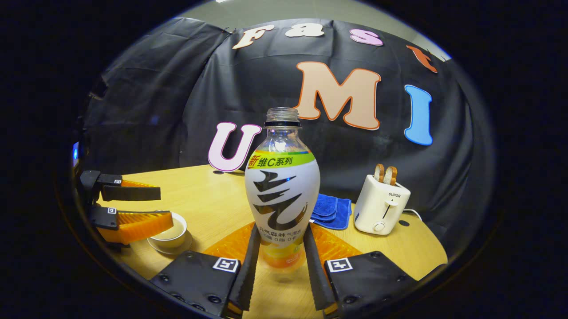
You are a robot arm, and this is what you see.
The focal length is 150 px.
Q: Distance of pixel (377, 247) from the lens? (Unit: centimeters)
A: ~24.0 centimetres
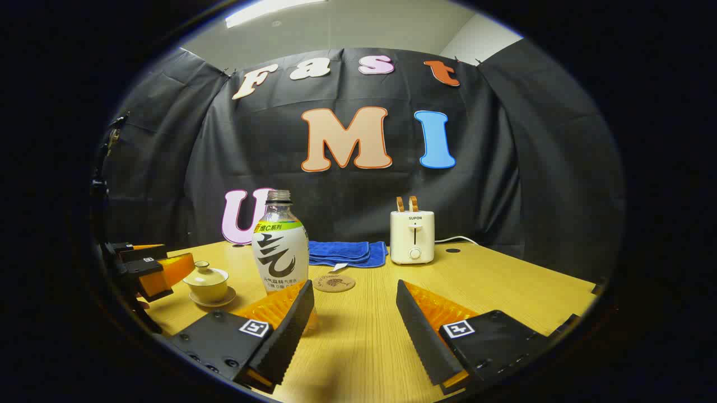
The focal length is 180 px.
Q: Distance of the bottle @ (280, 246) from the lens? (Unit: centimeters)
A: ~14.5 centimetres
